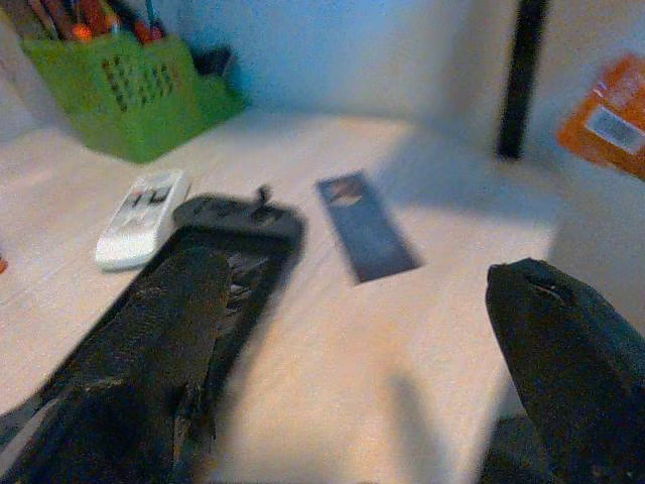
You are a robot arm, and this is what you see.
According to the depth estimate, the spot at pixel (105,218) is 38 centimeters from the camera.
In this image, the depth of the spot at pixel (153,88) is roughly 45 centimeters.
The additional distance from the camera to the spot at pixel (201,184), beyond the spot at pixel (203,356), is 33 centimeters.
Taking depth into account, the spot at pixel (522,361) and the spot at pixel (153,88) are 48 centimeters apart.
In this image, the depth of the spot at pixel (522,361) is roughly 8 centimeters.
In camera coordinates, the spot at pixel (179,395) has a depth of 7 centimeters.
